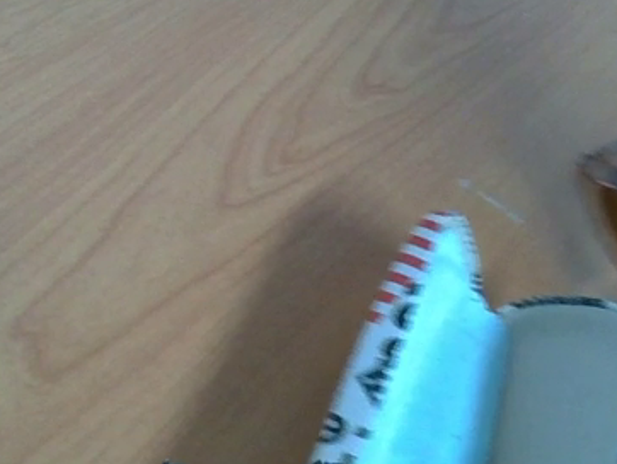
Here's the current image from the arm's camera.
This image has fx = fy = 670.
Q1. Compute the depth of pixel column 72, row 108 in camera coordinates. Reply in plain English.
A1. I'd estimate 9.6 in.

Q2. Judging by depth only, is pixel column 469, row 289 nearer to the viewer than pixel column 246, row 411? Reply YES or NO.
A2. NO

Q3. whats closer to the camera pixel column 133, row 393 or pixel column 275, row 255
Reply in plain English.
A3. Pixel column 133, row 393 is closer to the camera.

